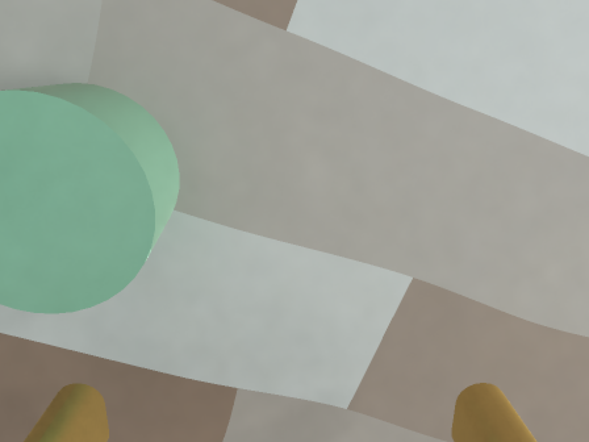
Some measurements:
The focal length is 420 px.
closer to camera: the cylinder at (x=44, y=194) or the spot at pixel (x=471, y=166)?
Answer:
the cylinder at (x=44, y=194)
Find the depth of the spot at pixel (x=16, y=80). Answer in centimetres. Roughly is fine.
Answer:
9 cm
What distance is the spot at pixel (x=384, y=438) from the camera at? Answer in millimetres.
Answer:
141 mm
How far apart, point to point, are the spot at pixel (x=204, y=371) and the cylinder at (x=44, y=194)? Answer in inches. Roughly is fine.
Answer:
3 in
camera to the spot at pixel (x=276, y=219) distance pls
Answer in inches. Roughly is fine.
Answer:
4 in
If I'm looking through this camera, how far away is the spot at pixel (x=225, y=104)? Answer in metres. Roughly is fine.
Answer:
0.10 m
